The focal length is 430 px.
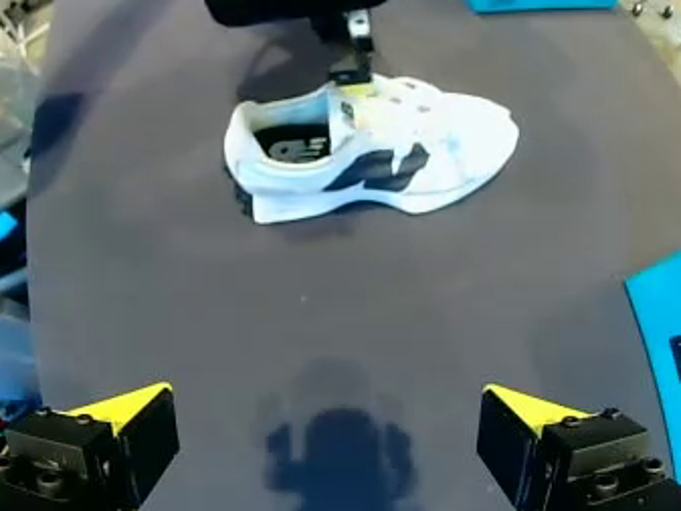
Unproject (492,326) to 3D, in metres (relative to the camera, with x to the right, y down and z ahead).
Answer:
(0.147, 0.069, 0.390)

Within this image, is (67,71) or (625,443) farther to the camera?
(67,71)

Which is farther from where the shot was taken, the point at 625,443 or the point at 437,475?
the point at 437,475

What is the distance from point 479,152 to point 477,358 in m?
0.196

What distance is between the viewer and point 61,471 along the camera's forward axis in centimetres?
6.2

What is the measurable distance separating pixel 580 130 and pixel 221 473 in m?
0.558

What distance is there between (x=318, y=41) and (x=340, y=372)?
0.395 m

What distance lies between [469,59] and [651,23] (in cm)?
220.6

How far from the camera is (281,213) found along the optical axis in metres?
0.409

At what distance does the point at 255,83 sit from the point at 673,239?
560mm

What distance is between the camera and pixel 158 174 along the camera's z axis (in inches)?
17.10

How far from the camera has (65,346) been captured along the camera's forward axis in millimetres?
377

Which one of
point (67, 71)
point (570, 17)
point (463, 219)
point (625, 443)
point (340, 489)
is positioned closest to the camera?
point (625, 443)

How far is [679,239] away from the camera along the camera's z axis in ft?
1.375

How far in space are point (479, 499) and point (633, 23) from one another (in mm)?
769

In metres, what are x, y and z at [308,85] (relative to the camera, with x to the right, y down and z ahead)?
(-0.037, -0.198, 0.468)

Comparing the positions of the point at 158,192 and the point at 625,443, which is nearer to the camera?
the point at 625,443

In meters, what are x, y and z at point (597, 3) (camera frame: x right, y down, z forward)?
(0.432, -0.412, 0.520)

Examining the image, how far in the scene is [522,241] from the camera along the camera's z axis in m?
0.416

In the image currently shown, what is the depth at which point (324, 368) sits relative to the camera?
1.243 ft

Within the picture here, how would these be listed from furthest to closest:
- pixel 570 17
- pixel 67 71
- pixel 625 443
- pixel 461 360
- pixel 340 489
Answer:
pixel 570 17 > pixel 67 71 > pixel 461 360 > pixel 340 489 > pixel 625 443

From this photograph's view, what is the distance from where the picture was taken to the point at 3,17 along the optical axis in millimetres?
1490

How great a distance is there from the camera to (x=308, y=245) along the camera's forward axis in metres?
0.412
